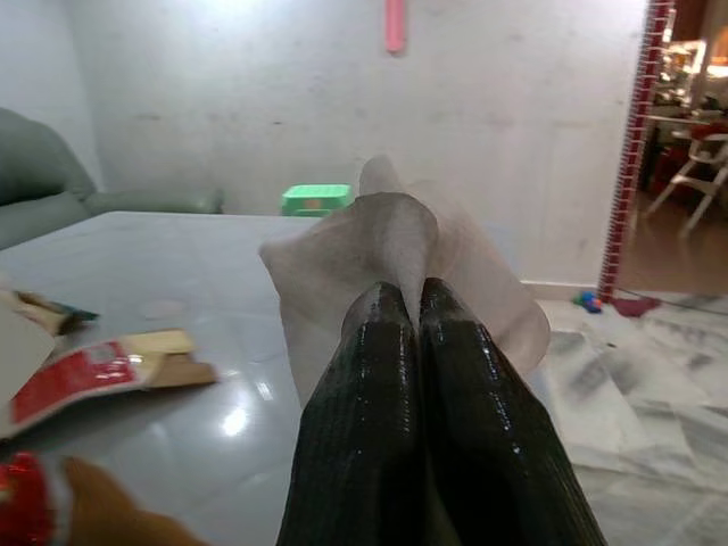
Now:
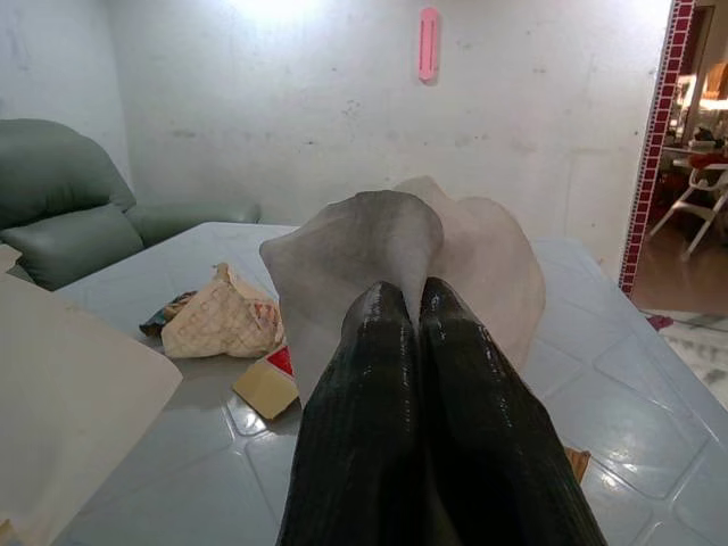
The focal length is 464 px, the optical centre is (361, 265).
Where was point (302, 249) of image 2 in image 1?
moved
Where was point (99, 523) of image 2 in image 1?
out of view
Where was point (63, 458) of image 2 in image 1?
out of view
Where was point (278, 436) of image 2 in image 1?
out of view
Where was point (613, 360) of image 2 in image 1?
hidden
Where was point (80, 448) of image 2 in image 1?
out of view
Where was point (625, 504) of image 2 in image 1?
out of view
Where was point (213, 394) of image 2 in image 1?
out of view
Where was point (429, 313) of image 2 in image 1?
on the gripper
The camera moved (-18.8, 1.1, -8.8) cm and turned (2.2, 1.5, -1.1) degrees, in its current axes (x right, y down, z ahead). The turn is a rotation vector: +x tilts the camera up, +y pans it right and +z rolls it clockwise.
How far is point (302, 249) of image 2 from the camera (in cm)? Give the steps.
In image 1: it moved, so can't triangulate
Estimated depth ≈ 12.9 cm
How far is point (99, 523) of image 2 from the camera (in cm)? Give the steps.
In image 1: out of view, so can't triangulate
Estimated depth ≈ 27.1 cm
